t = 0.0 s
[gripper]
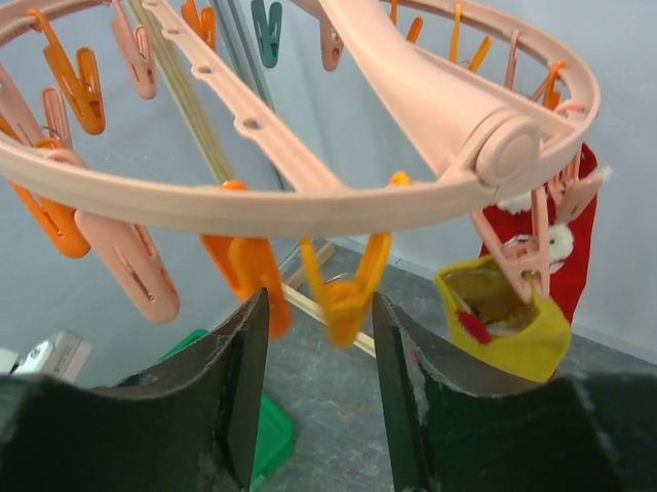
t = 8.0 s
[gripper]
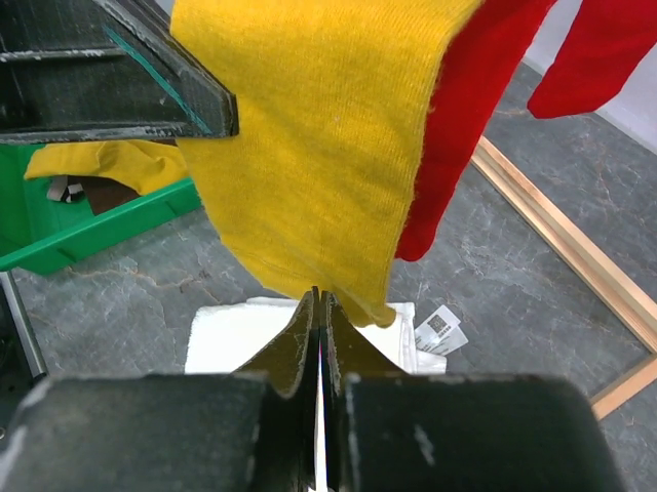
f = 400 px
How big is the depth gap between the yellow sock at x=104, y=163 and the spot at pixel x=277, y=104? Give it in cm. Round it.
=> The gap is 37 centimeters.
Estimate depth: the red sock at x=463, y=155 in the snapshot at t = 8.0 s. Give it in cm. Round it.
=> It's about 10 centimeters away.
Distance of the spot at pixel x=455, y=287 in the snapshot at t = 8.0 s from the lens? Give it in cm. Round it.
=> It's 42 centimeters away.
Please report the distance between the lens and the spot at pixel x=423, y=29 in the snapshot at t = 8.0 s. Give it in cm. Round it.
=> Close to 7 centimeters.
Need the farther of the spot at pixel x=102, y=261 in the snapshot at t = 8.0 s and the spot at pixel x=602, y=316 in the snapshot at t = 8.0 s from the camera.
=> I'd go with the spot at pixel x=102, y=261 in the snapshot at t = 8.0 s.
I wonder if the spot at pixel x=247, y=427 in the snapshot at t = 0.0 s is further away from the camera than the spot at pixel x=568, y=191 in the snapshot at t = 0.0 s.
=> No
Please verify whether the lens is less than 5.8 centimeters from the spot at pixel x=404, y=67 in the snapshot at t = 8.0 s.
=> No
